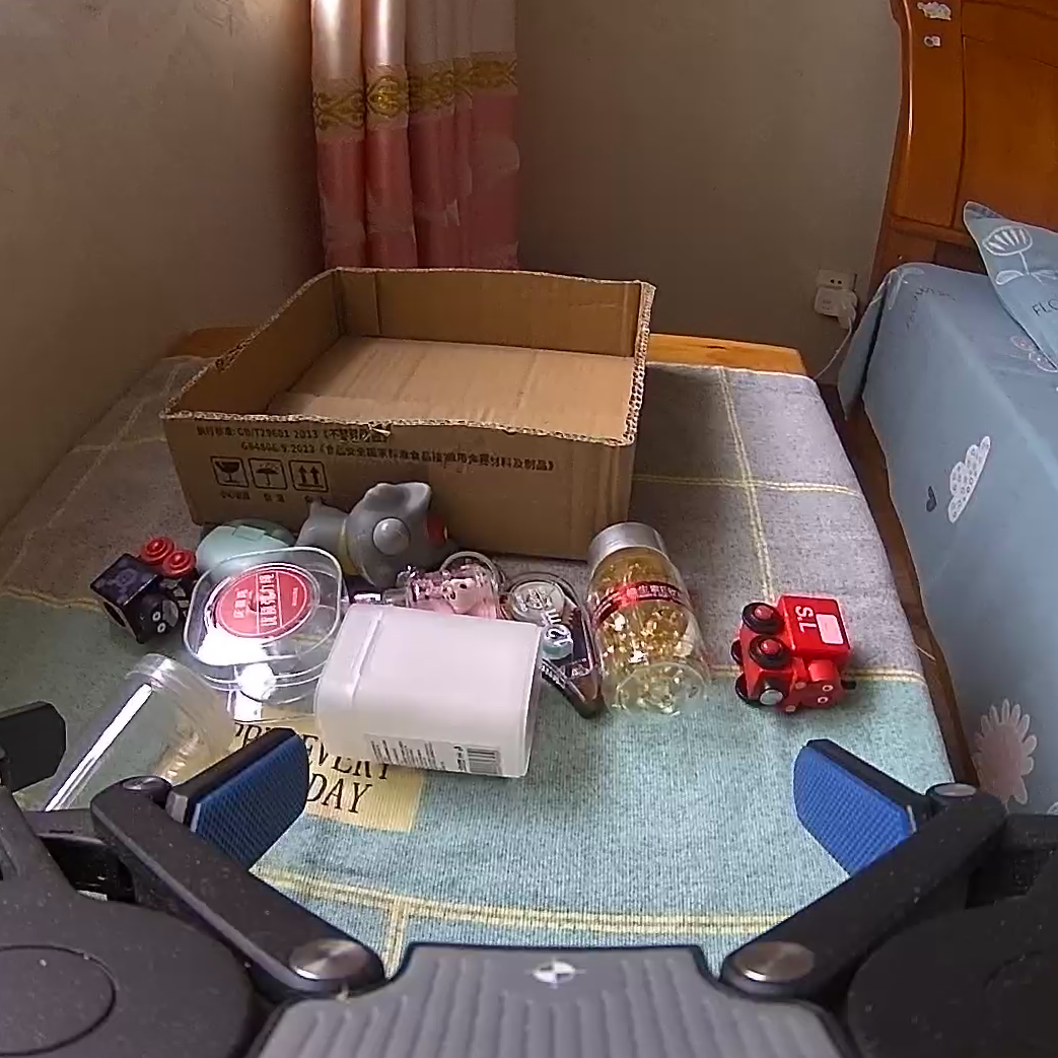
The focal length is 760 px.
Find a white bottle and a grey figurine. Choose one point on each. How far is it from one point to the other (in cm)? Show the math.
White bottle: pixel (418, 687), depth ≈ 28.2 cm
Grey figurine: pixel (390, 532), depth ≈ 34.7 cm
Gap across the image ≈ 6.7 cm
Depth gap = 34.7 − 28.2 = 6.5 cm
Straight-line distance = √(gap across the image² + depth gap²) = √(6.7² + 6.5²) = 9.3 cm
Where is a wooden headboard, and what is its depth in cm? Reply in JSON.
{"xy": [1044, 110], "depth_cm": 100.5}
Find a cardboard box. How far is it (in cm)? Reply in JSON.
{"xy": [497, 390], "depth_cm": 51.3}
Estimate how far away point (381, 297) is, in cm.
56.0
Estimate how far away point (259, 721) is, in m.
0.32
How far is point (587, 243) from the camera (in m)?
1.47
